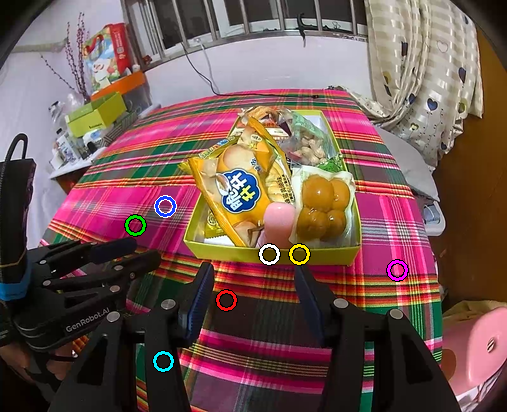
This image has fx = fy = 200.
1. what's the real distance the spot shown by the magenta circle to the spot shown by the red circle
about 16 centimeters
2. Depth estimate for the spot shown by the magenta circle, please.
about 14 centimeters
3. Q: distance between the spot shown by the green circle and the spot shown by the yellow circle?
about 22 centimeters
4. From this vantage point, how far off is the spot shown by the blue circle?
about 25 centimeters
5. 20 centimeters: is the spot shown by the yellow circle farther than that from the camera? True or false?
false
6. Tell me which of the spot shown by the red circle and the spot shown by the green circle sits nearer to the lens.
the spot shown by the red circle
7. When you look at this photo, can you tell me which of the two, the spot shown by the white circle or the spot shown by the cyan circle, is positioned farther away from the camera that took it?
the spot shown by the white circle
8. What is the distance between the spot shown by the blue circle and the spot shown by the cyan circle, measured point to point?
about 23 centimeters
